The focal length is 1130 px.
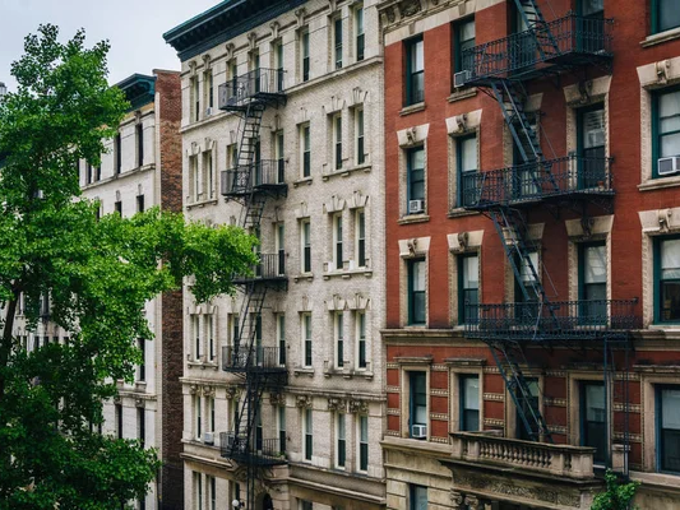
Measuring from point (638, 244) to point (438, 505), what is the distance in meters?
11.5

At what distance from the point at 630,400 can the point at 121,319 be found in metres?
14.6

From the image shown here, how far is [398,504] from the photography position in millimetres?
37138

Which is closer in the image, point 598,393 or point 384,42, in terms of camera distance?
point 598,393

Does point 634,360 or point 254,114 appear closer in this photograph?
point 634,360

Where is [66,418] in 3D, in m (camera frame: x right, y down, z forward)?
(-8.53, 5.12, 35.32)

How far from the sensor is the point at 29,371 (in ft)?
113

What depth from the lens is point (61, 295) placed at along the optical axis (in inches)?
1284

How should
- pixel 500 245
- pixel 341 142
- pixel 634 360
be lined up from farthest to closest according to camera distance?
pixel 341 142
pixel 500 245
pixel 634 360

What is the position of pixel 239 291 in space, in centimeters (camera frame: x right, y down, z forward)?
(-423, 153, 4747)

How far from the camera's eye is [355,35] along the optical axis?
40.9 meters

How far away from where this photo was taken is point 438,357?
35.8m

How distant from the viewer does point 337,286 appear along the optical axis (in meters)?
41.4

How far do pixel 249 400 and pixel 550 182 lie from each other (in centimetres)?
1882

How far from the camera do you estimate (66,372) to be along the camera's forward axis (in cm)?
3507

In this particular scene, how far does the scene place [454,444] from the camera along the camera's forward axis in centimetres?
3293

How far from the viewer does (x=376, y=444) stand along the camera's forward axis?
38665 millimetres

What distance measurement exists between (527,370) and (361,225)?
35.1 ft

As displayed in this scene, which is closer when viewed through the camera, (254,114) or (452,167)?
(452,167)

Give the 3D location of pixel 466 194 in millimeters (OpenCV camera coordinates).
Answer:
(3845, -1845, 34493)

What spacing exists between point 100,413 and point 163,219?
682 cm

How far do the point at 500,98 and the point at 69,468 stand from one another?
16.5 m

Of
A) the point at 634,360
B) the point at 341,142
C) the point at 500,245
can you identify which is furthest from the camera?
the point at 341,142
